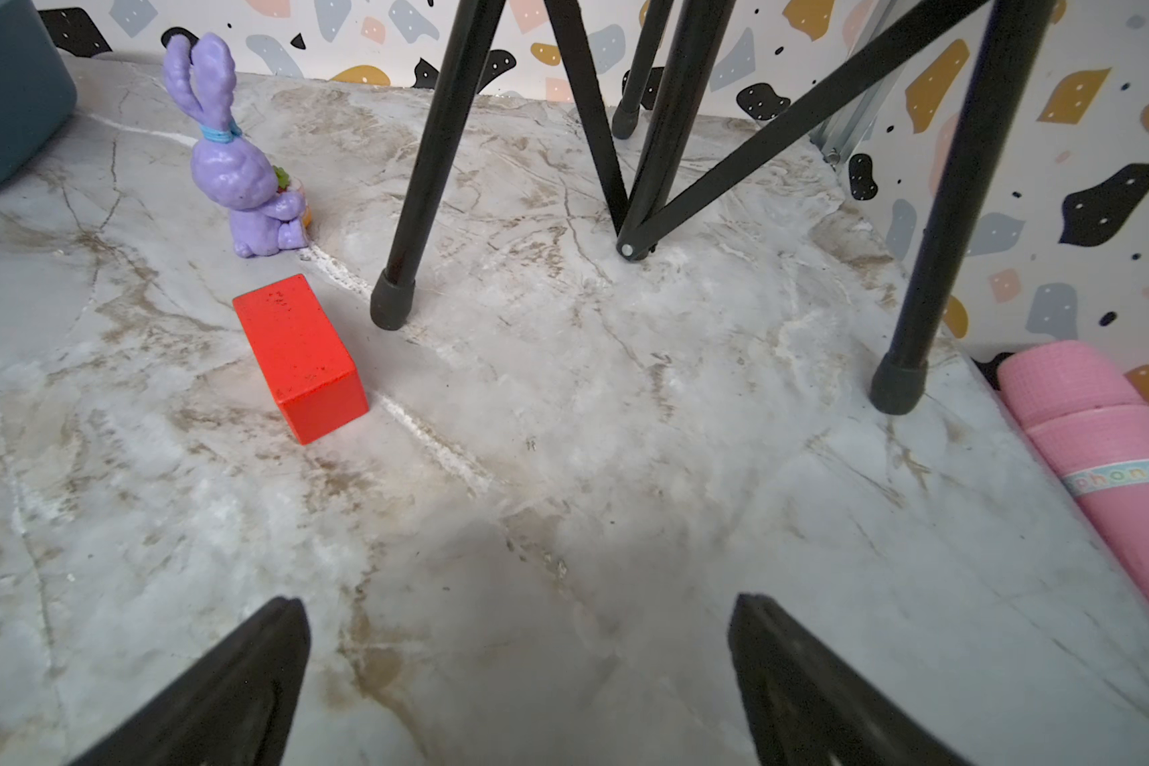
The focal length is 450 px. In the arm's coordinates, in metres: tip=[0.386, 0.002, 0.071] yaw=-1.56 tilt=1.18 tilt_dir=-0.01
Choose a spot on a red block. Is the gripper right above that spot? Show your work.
Red block: pixel (302, 355)
Spot straight below the gripper: (512, 668)
Gap right in the image ≈ -0.080 m
Gap up in the image ≈ 0.084 m
Image right, in the arm's axes = (cos(yaw), sin(yaw)) = (cos(-1.56), sin(-1.56)) = (0.011, -1.000)
Image up, in the arm's axes = (-sin(yaw), cos(yaw)) = (1.000, 0.011)
Move = gap right × image right + gap up × image up = -0.080 × (0.011, -1.000) + 0.084 × (1.000, 0.011) = (0.083, 0.081) m
Goal = tip + move = (0.386, 0.002) + (0.083, 0.081) = (0.469, 0.083) m
Length of the move = √(0.083² + 0.081²) = 0.116 m
Lined up (within 0.02 m)? 0.116 ≥ 0.02, so no
